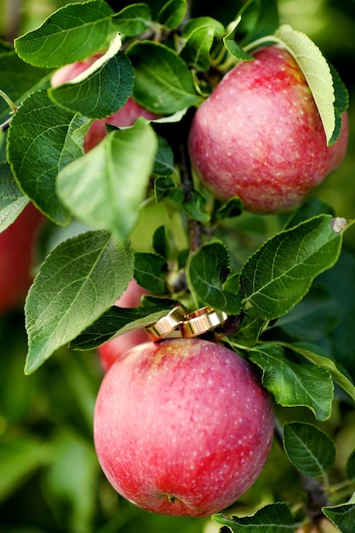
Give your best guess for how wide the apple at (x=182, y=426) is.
0.073 meters.

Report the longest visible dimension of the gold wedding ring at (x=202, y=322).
0.020 meters.

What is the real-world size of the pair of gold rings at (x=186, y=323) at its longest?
0.036 meters.

